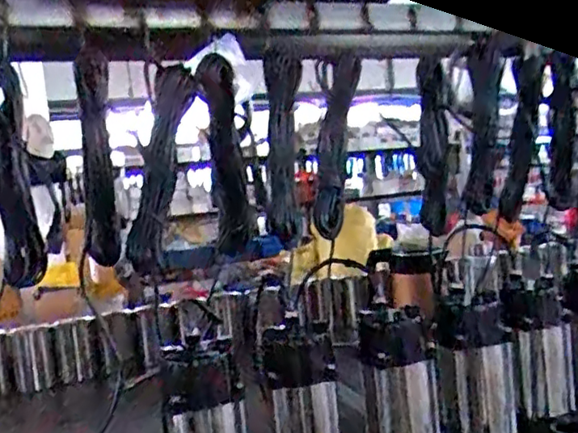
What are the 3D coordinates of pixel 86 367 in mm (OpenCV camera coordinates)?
(-447, 334, 1380)

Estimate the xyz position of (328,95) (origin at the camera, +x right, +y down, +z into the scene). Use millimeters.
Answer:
(75, -227, 1147)

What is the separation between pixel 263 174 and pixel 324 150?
11.7 centimetres

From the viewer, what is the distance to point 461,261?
1736mm

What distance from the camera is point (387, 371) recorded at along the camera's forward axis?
2.665 ft

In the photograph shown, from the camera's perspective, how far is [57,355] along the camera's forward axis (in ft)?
4.569

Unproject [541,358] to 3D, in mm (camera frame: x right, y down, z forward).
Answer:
(348, 196, 830)

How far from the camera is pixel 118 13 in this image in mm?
998

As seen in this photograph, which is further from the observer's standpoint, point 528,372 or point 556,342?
point 556,342

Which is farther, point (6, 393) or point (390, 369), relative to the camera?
point (6, 393)

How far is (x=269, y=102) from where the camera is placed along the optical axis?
3.695 ft

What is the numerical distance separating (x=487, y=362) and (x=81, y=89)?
0.732 meters

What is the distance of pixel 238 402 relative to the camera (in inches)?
28.67

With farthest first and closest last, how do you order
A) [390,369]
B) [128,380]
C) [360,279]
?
[360,279]
[128,380]
[390,369]

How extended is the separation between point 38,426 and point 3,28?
2.807ft

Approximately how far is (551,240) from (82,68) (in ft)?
4.802

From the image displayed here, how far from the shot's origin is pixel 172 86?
1033 mm

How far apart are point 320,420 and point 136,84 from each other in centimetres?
77.6

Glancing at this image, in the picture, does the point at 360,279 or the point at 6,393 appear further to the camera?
the point at 360,279

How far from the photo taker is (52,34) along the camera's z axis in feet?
3.432

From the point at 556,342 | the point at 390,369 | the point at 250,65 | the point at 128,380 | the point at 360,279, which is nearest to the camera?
the point at 390,369

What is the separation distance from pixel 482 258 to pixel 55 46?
1.175m

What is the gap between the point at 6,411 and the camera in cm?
138.9
